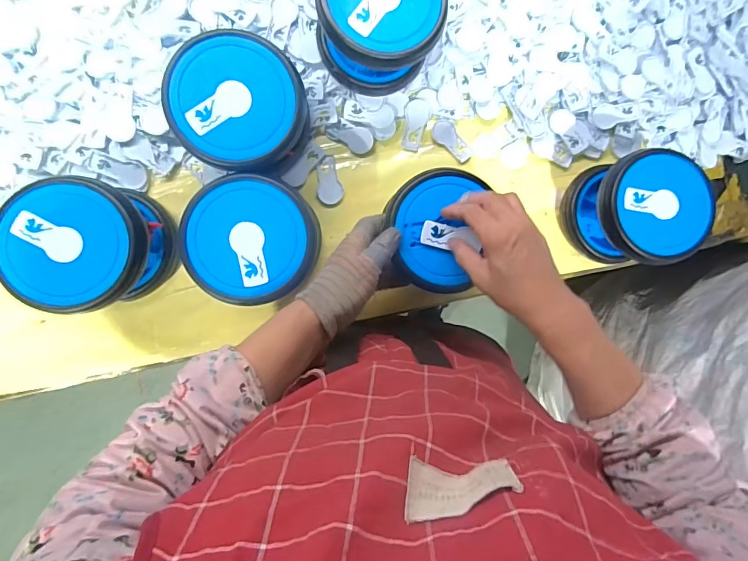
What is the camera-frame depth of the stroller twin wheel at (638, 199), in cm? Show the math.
Edge pixels: (559, 206), (715, 206)
True size parallel to the image plane ≈ 19.7 cm
Size in the image = 715 - 559 = 156 px
Focal length ≈ 430 px
Depth = focal length * true size / size in the image = 430 * 19.7 / 156 = 54.3 cm
